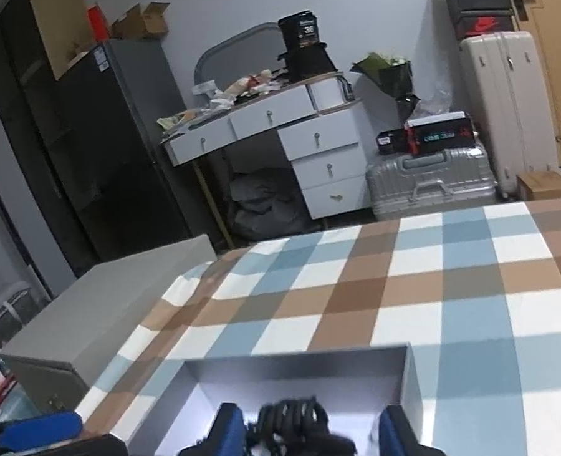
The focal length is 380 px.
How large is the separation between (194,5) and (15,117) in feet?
4.806

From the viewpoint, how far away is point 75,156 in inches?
85.53

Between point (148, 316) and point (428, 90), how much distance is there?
1.789 meters

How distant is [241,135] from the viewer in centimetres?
174.4

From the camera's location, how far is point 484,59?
1225 mm

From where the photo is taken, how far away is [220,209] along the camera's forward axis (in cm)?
218.9

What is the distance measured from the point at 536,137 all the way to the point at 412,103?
61.8 centimetres

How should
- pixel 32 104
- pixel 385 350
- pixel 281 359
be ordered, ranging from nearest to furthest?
pixel 385 350 → pixel 281 359 → pixel 32 104

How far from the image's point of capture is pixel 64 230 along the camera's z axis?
253.0 cm

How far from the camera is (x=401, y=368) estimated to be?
220 mm

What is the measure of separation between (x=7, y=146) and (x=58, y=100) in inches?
31.46

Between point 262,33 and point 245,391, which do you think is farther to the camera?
point 262,33

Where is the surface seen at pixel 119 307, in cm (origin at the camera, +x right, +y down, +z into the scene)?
(-24.3, 10.9, 53.3)

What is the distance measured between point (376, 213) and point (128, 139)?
135.3 cm

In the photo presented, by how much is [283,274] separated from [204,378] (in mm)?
254

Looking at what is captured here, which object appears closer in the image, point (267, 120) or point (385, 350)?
point (385, 350)

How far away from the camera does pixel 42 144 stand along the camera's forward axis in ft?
7.401

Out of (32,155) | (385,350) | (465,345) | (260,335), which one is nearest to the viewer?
(385,350)

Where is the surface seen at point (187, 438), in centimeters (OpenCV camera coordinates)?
(-7.7, 16.1, 26.3)

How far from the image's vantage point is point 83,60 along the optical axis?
1.815 metres

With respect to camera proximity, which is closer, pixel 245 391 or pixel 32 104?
pixel 245 391

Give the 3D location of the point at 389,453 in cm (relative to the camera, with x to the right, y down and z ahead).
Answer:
(2.9, 5.9, 8.7)

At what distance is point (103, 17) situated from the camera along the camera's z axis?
2040mm
